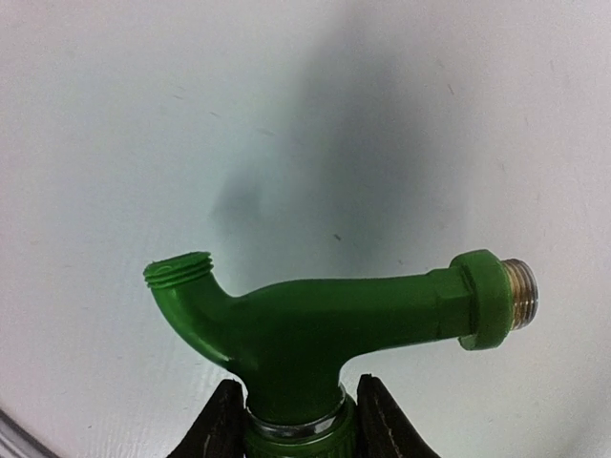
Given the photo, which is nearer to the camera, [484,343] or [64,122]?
[484,343]

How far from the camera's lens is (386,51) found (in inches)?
5.07

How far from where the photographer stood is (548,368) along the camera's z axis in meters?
0.14

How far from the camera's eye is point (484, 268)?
0.07 meters

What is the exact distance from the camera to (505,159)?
0.13 m

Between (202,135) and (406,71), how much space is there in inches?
3.70

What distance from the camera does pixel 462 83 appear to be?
0.13 m

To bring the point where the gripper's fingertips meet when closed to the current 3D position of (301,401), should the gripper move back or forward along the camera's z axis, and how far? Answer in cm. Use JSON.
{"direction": "back", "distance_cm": 2.0}

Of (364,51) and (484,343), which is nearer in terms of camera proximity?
(484,343)

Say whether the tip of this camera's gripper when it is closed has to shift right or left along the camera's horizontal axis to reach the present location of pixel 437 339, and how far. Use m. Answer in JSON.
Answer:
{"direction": "right", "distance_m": 0.033}

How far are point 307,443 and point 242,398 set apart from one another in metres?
0.02

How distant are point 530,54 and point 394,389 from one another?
185 mm

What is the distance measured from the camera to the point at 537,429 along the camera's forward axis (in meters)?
0.14

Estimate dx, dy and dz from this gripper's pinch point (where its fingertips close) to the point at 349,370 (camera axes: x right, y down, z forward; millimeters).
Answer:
(21, 14, 47)

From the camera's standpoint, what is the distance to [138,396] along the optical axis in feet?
0.48

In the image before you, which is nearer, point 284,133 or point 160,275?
point 160,275

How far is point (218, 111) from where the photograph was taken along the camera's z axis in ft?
0.44

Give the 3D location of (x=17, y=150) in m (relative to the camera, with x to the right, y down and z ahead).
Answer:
(-0.161, -0.045, 0.137)

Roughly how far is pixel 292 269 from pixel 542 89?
157 mm

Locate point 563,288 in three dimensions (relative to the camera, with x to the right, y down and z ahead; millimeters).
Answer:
(143, 32, 135)

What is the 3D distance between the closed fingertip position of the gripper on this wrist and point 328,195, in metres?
0.08

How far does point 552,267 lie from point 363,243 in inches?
4.13

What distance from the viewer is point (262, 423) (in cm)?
6.9

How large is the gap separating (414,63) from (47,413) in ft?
0.97

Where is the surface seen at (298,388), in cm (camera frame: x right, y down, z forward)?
(0.0, 3.9, 7.4)
